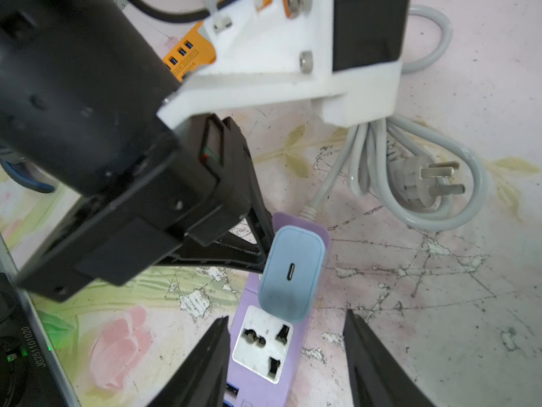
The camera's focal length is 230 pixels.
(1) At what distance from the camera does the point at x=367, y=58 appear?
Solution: 81 mm.
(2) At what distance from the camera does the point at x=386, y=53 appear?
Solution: 81 mm.
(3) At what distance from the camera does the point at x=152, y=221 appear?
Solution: 64 mm.
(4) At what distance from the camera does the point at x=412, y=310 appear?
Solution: 158 mm.
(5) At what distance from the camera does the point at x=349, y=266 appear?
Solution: 176 mm.
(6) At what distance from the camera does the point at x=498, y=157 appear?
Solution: 163 mm.
